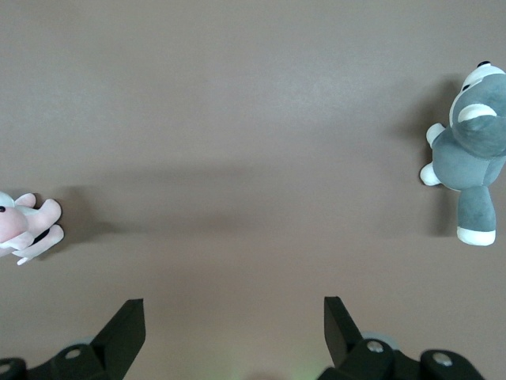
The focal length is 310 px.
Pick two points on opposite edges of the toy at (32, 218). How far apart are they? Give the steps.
Physical span ≈ 12.6 cm
Opposite edges: (32, 194), (32, 258)
Span in the image = 258 − 194 = 64 px
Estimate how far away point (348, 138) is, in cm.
56.2
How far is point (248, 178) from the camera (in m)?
0.59
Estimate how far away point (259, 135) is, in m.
0.57
